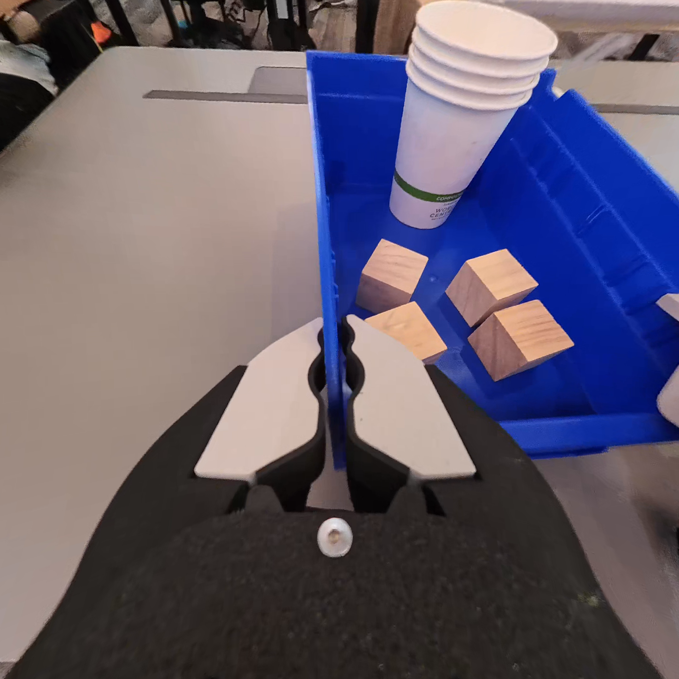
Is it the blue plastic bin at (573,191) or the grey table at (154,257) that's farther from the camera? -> Farther: the grey table
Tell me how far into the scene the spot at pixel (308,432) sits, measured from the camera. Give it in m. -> Depth: 0.072 metres.
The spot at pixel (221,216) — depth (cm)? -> Roughly 29.9 centimetres from the viewpoint.
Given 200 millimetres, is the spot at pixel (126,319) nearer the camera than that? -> No
